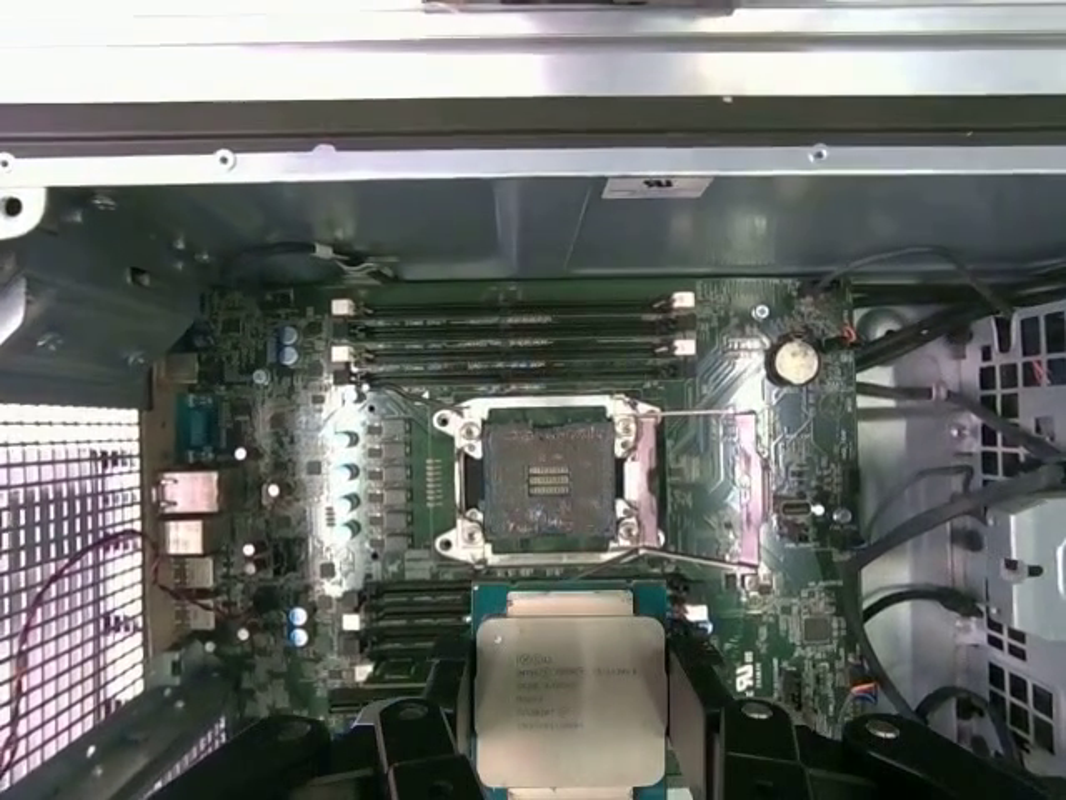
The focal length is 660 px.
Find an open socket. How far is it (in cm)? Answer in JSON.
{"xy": [548, 484], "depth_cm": 29.8}
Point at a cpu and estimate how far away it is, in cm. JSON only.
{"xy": [570, 699], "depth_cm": 14.3}
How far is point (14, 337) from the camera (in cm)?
16.5
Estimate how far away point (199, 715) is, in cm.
26.8
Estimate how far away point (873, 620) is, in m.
0.314
